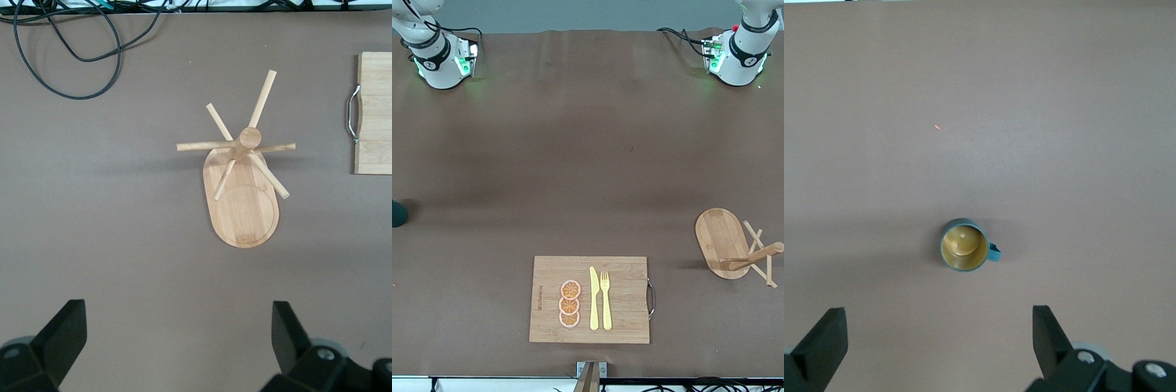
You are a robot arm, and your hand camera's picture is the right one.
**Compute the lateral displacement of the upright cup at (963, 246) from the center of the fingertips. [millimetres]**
21 mm right.

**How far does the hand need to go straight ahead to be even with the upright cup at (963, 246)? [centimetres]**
44.1 cm.

